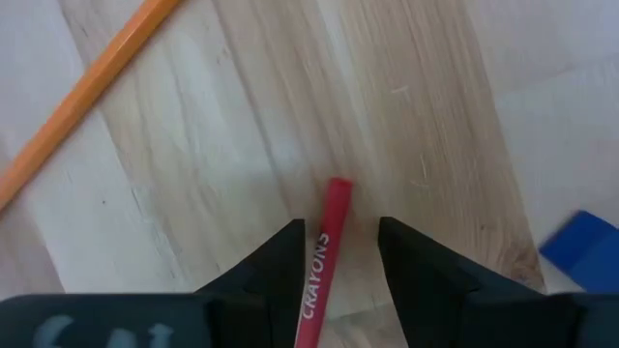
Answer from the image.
Which has the larger depth value, the point at column 175, row 296 or the point at column 305, row 198?
=> The point at column 305, row 198.
Which has the larger depth value, the point at column 413, row 274 or the point at column 167, row 186?
=> The point at column 167, row 186.
How far is the red crayon at column 322, row 252 from where the picture was taken? Measure in millimetres.
=> 106 millimetres.
what depth is the point at column 539, row 185 at
Measure in millimetres.
=> 99 millimetres.
What is the depth value of the point at column 543, row 54? Measure in millimetres.
=> 94 millimetres.
how far apart the point at column 539, row 185 and the red crayon at column 322, row 252
Measure in millimetres.
=> 73 millimetres.
How far does the point at column 209, row 17 lie from the point of view of this shot? Measure in millimetres.
=> 104 millimetres.
